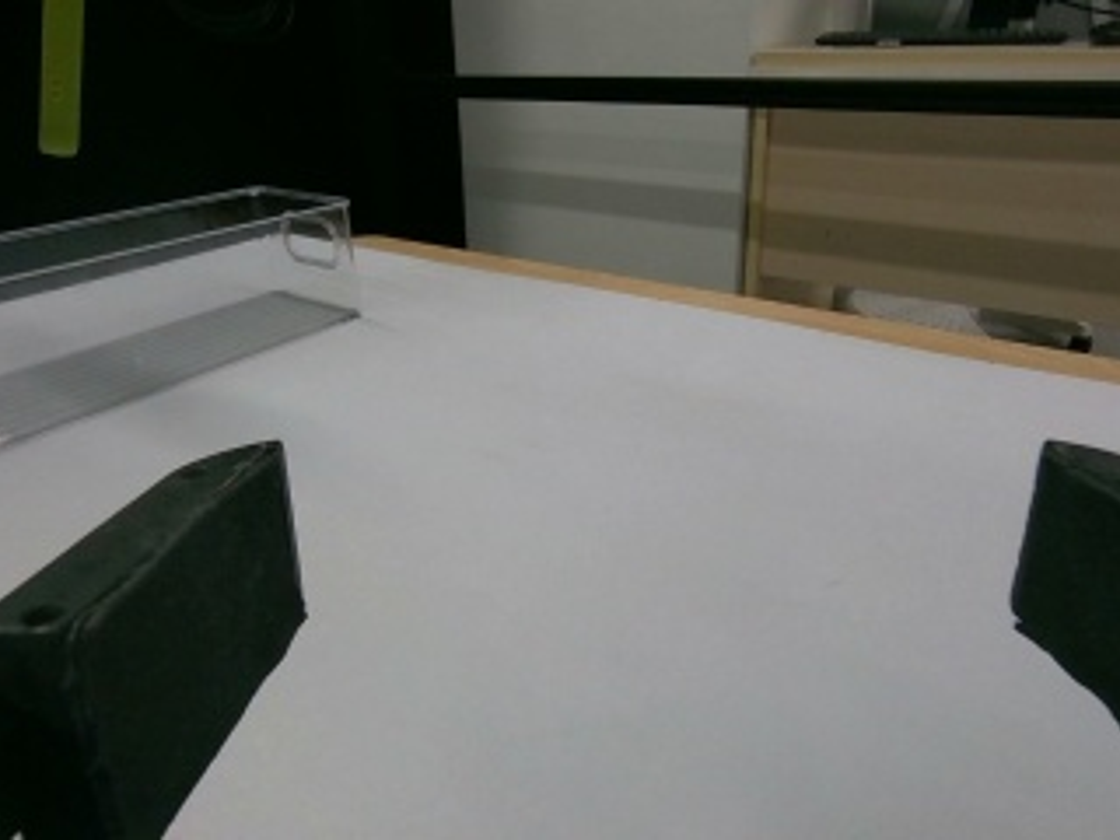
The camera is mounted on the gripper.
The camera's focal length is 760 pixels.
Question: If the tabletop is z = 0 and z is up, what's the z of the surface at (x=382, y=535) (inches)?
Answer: Its height is 0.0 inches.

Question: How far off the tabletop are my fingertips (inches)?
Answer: I'd estimate 4.0 inches.

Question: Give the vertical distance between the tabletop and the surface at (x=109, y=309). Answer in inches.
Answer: Its height is 1.9 inches.

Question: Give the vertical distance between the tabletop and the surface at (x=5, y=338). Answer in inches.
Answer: It's 1.9 inches up.

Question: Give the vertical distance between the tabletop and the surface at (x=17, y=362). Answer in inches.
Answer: It's 1.5 inches up.

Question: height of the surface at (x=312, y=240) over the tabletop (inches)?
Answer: Its height is 2.3 inches.

